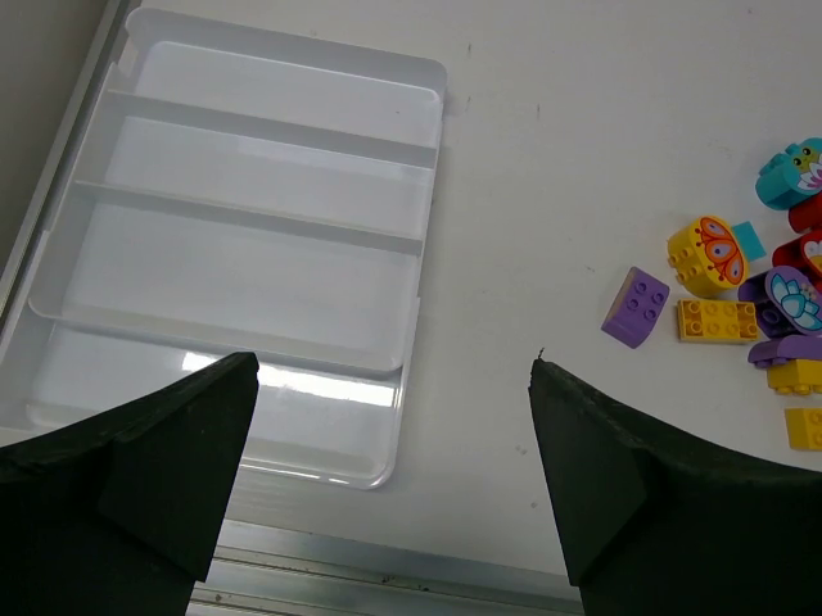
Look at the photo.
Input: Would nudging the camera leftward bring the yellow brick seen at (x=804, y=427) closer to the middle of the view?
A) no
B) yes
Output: A)
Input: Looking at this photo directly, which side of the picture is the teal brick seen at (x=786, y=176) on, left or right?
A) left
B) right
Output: B)
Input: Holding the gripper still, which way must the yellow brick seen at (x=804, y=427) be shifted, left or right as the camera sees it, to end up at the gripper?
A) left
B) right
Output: A)
